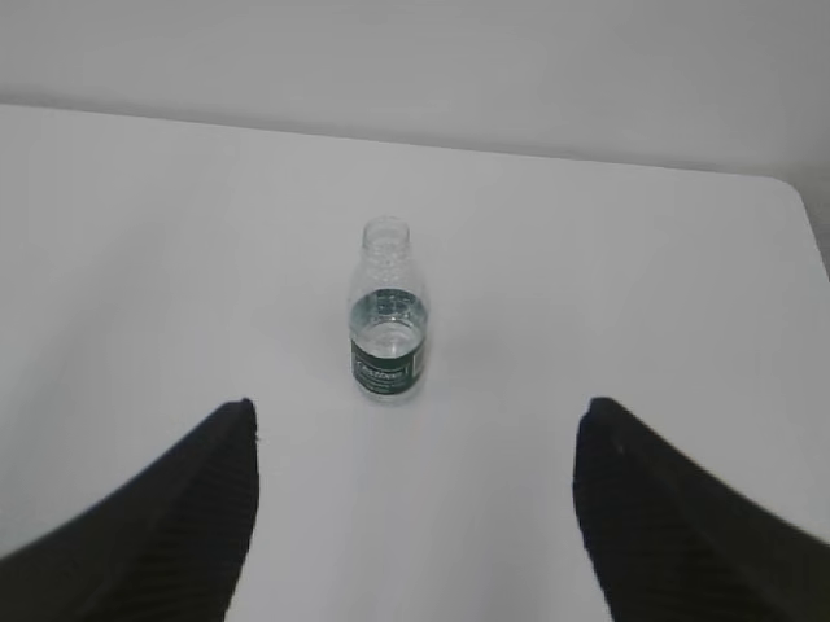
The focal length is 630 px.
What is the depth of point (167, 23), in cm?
64.4
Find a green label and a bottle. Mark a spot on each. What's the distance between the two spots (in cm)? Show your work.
Green label: at (384, 376), depth ≈ 46.2 cm
Bottle: at (387, 294), depth ≈ 41.7 cm
Gap across the image ≈ 6.0 cm
Depth gap = 46.2 - 41.7 = 4.5 cm
Straight-line distance = √(gap across the image² + depth gap²) = √(6.0² + 4.5²) = 7.5 cm
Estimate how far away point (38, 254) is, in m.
0.588
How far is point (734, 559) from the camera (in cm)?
7.2
